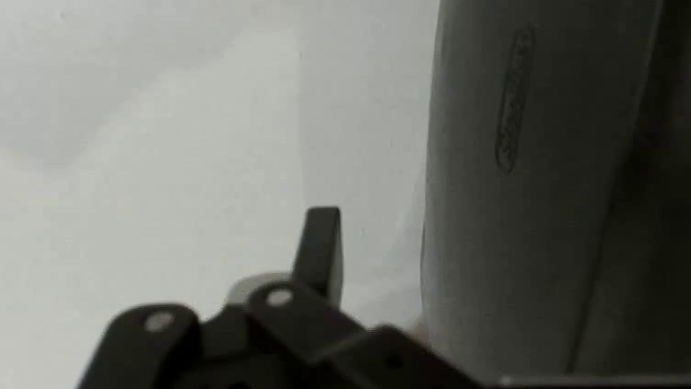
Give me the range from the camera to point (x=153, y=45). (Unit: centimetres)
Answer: 35.7 cm
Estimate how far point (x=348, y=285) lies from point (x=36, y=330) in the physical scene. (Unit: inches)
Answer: 7.7 in
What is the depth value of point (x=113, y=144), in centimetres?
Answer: 37.1 cm
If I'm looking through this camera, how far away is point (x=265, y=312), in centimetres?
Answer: 11.3 cm
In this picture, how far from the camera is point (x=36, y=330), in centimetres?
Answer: 40.0 cm
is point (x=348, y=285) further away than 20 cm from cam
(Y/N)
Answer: Y
